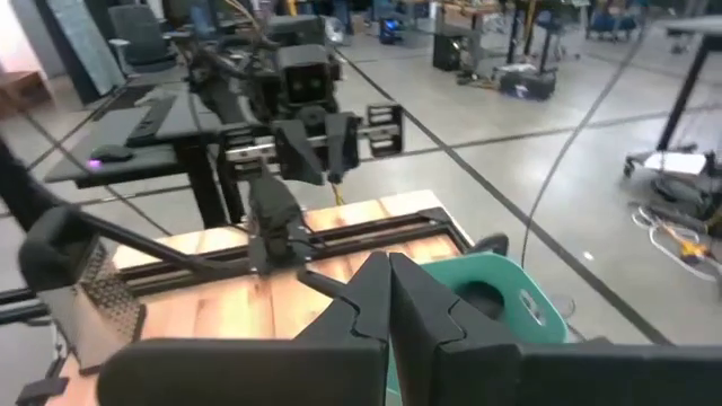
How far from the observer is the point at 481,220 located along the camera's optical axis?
228.9 cm

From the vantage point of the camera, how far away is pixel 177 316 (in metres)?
0.650

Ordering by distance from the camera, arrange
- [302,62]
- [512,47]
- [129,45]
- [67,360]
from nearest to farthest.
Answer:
1. [302,62]
2. [67,360]
3. [129,45]
4. [512,47]

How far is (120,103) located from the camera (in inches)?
163.60

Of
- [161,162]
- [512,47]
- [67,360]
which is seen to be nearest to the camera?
[67,360]

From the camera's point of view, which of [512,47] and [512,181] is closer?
[512,181]

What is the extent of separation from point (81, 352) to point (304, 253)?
386 mm

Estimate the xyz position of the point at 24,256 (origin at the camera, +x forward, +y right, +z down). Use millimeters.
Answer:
(453, -417, 65)

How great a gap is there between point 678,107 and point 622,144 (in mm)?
599

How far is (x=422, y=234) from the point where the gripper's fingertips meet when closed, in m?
0.701

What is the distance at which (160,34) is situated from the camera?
4.234m

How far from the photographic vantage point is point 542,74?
13.479 ft

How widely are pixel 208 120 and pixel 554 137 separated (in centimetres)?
309.5

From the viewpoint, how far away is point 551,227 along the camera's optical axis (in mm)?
2178

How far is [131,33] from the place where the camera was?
4133 millimetres

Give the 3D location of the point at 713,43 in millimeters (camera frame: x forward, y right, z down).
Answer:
(2089, 2051, -930)

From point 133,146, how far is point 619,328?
2015 mm

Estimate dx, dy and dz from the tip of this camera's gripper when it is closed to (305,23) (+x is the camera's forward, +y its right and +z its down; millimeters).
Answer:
(272, -65, -209)

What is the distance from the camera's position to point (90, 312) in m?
0.517

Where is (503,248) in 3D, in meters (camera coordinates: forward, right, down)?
(0.734, 0.295, 0.088)

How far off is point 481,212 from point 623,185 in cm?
107.2

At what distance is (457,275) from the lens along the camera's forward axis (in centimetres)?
58.1

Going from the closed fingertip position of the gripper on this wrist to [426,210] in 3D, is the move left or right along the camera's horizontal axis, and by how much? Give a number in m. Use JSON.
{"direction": "right", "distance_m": 0.152}

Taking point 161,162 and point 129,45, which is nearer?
point 161,162

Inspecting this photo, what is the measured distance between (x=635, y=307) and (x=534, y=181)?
117.2 centimetres

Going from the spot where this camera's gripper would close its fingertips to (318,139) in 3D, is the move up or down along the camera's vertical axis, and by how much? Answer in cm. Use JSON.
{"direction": "up", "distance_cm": 8.2}
